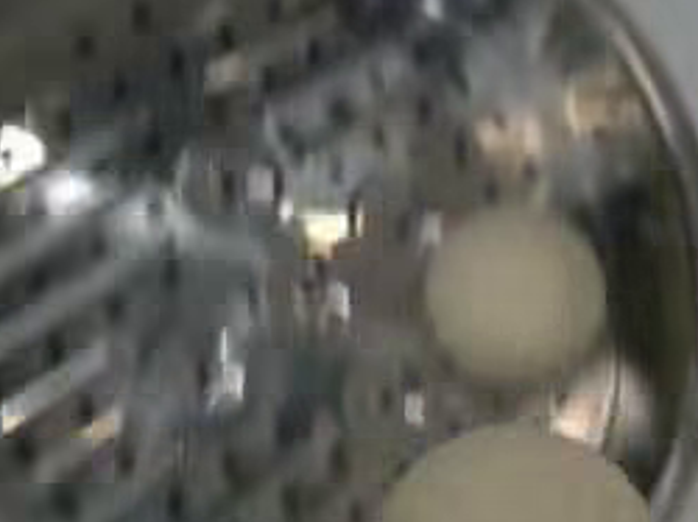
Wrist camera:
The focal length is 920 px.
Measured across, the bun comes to 7.0 cm.
